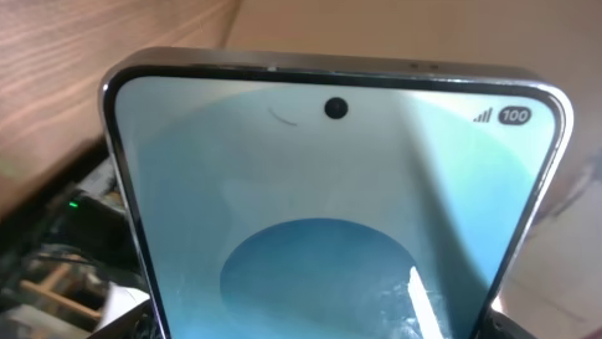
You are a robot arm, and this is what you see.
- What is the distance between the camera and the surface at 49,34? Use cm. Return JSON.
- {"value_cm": 31.3}
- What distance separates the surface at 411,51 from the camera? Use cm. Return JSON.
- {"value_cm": 76.3}
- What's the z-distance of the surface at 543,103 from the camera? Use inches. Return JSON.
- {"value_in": 2.4}
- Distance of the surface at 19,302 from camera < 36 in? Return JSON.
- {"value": true}
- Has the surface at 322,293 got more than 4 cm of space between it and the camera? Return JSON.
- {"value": true}
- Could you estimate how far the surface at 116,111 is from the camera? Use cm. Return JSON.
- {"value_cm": 6.6}
